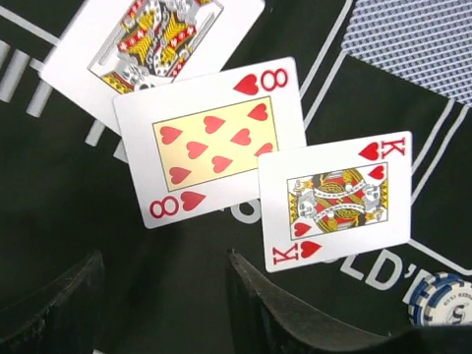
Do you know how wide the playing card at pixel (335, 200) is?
0.061m
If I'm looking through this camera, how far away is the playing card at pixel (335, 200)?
0.202m
